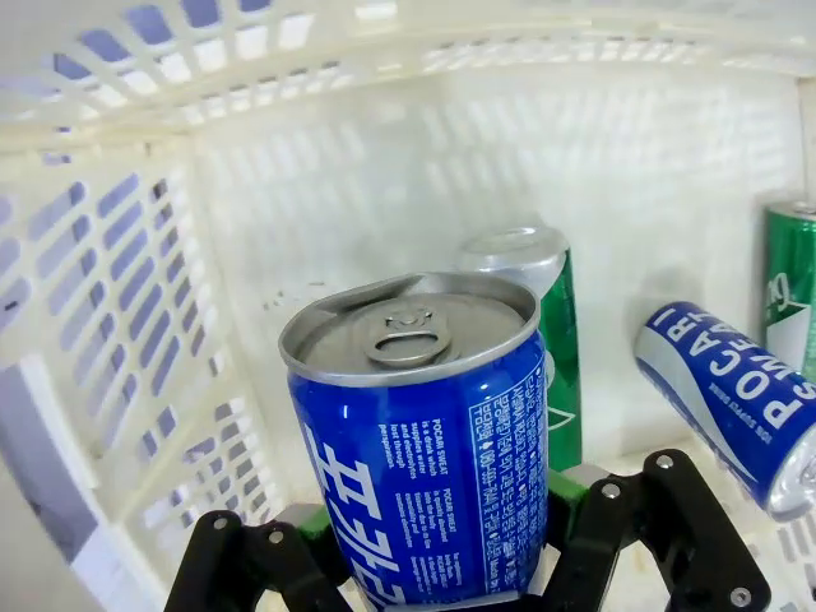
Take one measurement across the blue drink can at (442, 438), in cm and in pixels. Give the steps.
Actual span ≈ 5.0 cm
Endpoints: (309, 453), (546, 428)
Span in the image = √((546 - 309)² + (453 - 428)²) = 238 px
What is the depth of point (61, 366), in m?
0.11
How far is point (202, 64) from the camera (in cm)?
10.0
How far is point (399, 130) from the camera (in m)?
0.21
